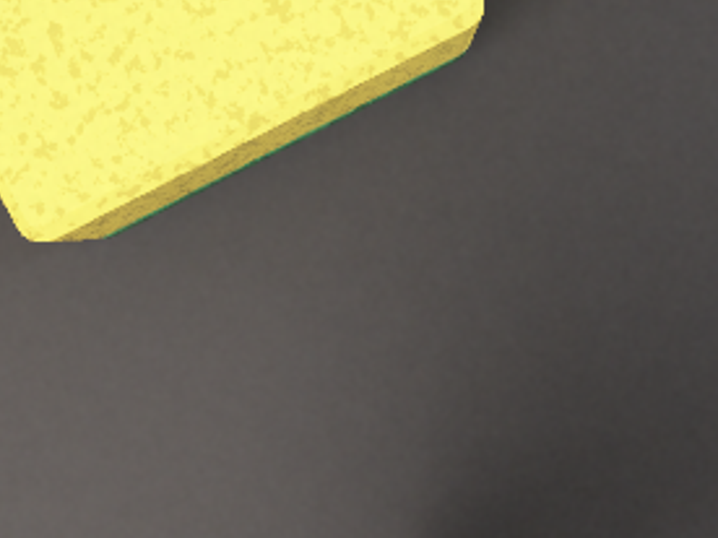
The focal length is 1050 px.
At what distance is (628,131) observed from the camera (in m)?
0.172

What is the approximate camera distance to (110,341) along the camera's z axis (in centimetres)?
17.6

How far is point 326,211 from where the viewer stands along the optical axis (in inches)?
6.85

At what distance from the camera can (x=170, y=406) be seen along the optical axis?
0.579 feet

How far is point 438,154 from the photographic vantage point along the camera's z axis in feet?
0.567

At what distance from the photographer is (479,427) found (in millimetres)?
175
